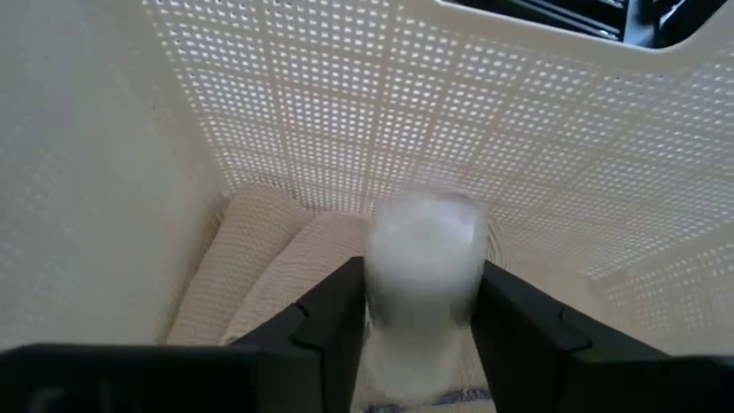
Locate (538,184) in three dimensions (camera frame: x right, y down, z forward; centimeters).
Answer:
(8.0, -1.2, 17.6)

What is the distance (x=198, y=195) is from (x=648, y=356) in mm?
216

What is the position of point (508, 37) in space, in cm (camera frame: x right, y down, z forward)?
(4.6, -5.8, 12.4)

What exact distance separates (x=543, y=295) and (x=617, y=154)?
0.349 feet

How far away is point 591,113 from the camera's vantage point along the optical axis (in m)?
0.135

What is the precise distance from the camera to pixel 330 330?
6.5 centimetres

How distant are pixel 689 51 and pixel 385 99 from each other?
0.104m

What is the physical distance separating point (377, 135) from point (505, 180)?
65 millimetres

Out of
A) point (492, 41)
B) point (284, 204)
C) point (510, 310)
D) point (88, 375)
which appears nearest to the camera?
point (88, 375)

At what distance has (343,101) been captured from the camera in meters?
0.170

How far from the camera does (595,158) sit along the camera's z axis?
0.499 feet

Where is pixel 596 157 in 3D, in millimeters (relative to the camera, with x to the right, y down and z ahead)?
(93, -21, 151)

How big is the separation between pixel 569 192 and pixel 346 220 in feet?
0.418

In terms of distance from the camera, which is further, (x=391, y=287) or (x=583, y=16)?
(x=583, y=16)

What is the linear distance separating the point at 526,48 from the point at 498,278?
0.083 meters

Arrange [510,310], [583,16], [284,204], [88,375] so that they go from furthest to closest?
[583,16], [284,204], [510,310], [88,375]

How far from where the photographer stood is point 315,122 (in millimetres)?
185

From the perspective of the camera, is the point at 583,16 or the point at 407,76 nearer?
the point at 407,76

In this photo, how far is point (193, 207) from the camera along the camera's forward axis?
0.692ft

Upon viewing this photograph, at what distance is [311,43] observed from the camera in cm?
15.0

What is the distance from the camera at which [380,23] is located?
0.443ft

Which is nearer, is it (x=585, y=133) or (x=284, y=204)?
(x=585, y=133)

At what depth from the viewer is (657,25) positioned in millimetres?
360
